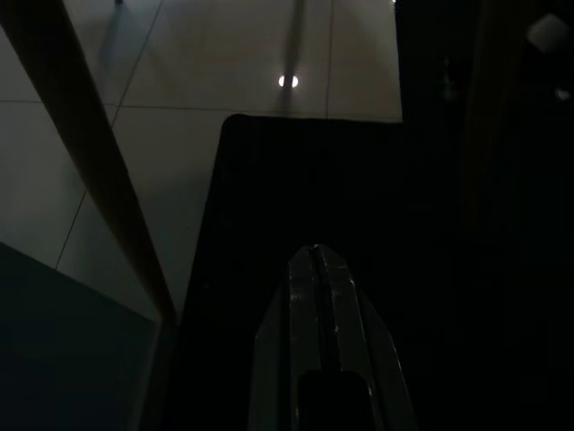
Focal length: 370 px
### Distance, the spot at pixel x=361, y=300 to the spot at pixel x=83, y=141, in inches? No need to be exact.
Close to 14 in.

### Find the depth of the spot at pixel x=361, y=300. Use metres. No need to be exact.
About 0.08 m from the camera.

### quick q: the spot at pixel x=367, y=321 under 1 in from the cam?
No

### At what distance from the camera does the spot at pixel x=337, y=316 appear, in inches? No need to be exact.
Approximately 3 in.

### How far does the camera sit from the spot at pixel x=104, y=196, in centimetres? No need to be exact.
Depth: 42 cm.

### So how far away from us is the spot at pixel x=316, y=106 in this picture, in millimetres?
Approximately 1006 mm.

